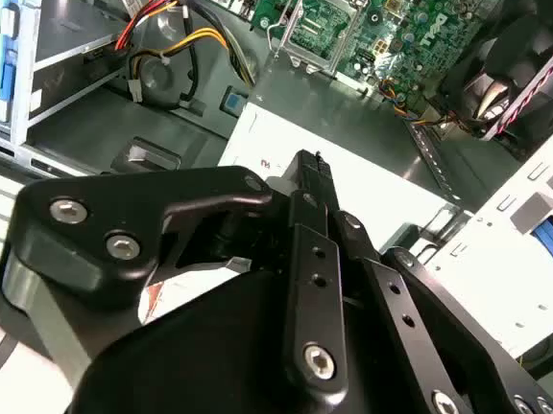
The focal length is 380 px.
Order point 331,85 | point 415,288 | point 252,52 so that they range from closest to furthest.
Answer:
point 415,288 < point 331,85 < point 252,52

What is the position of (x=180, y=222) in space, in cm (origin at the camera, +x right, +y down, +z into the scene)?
(-2.3, 0.4, 9.2)

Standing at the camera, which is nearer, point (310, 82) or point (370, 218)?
point (370, 218)

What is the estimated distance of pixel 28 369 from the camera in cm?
39.0

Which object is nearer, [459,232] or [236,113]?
[459,232]

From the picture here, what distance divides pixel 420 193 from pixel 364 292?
0.141 meters

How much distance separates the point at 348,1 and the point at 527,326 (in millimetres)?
473

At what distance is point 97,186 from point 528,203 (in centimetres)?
41.1

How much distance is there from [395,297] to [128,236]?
2.41 inches

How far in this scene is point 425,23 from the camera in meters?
0.291

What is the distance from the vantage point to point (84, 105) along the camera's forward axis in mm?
305

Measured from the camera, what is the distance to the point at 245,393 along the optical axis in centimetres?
6.2

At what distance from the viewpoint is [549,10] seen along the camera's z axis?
0.198m

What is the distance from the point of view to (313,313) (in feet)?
0.237

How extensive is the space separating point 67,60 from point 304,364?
24.8 centimetres

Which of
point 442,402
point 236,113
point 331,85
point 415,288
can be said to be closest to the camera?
point 442,402

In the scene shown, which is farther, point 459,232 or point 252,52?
point 252,52

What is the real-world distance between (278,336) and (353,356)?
0.059 ft

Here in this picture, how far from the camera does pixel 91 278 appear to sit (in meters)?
0.066

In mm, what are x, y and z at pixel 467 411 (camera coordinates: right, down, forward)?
(33, 36, 66)

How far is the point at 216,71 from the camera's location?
0.337 meters

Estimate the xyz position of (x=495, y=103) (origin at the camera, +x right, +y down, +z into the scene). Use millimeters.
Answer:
(131, -62, 220)

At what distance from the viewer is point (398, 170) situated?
0.730ft
